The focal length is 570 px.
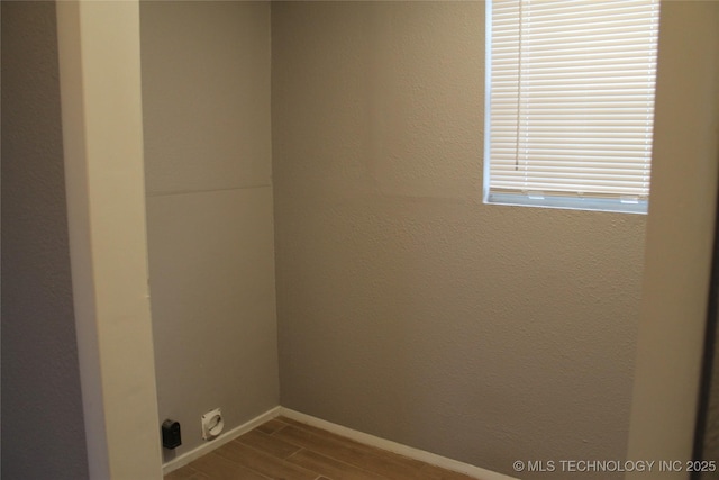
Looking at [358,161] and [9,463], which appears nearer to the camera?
[9,463]

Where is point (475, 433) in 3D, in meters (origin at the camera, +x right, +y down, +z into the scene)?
(0.51, 0.85, 2.50)

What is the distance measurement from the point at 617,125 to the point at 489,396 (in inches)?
47.9

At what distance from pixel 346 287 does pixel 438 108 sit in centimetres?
96

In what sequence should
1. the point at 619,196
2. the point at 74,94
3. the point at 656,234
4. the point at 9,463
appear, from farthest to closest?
the point at 619,196 → the point at 9,463 → the point at 74,94 → the point at 656,234

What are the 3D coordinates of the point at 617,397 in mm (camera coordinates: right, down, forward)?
(983, 600, 2170)

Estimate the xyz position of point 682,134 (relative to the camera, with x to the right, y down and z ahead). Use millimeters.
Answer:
(259, -85, 456)

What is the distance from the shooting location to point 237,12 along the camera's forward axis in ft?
8.80

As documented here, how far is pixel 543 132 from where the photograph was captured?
7.38 feet

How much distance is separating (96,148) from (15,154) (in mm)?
254

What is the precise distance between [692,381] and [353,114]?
7.63 feet

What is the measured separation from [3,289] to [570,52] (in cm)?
199

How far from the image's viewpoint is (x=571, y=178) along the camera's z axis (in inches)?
87.4

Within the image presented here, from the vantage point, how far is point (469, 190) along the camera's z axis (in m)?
2.39

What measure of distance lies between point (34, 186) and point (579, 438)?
2096mm

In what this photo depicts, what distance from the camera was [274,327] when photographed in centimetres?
306

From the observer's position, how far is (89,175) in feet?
3.47

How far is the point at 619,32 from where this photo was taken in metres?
2.04

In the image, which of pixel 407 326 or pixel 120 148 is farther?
pixel 407 326

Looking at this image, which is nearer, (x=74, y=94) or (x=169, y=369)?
(x=74, y=94)

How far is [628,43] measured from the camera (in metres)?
2.03

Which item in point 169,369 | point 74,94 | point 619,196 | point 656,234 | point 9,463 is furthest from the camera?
point 169,369

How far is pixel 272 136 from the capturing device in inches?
116
